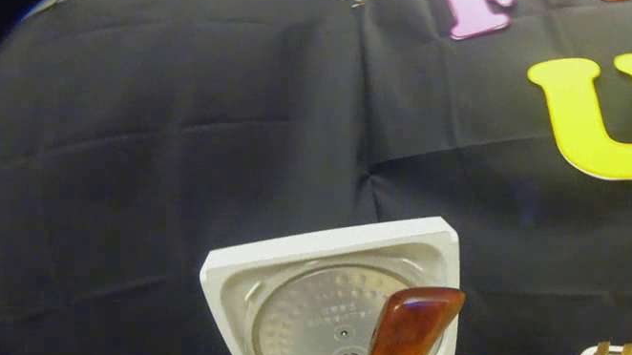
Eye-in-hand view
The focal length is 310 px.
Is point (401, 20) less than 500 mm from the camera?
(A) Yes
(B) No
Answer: B
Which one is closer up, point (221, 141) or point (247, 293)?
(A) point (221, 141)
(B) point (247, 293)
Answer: B
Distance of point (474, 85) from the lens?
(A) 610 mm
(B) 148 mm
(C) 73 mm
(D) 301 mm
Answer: A
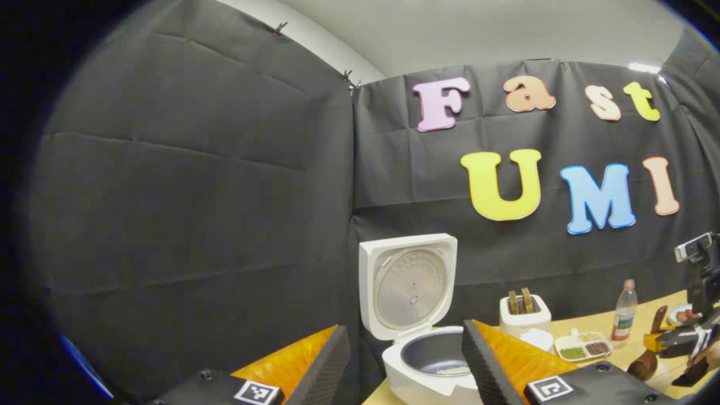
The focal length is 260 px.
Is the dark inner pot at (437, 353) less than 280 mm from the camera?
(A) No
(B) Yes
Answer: A
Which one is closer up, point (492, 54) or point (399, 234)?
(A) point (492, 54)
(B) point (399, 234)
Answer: B
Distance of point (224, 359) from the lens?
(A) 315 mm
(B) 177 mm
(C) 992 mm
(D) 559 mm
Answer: D
